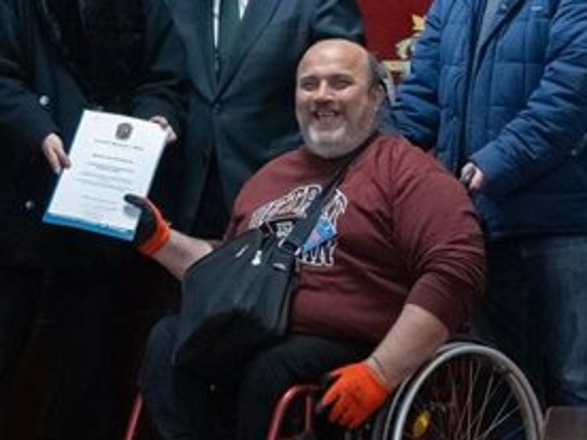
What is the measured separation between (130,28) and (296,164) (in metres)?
0.52

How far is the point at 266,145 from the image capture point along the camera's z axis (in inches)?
196

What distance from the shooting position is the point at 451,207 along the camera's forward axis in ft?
14.9

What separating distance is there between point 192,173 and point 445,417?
0.82m

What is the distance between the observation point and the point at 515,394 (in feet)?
15.3

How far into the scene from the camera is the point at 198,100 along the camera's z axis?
5.00 metres

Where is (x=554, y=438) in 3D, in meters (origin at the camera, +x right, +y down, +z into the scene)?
(0.36, 0.30, 3.01)

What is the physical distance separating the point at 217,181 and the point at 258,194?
0.29 metres

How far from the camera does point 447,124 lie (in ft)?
16.6

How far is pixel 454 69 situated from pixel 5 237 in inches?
43.8

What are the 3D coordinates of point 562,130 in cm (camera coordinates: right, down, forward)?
(59, -20, 477)

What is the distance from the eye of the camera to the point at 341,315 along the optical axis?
4.53 metres

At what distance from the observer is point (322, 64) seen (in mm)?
4636

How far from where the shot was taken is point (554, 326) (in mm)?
4920

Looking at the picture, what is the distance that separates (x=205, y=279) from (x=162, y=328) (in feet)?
0.72

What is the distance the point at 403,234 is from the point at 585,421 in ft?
4.34

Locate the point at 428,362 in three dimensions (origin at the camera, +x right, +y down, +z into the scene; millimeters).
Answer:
(278, 294, 4463)

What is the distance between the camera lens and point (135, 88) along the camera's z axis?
16.3 ft
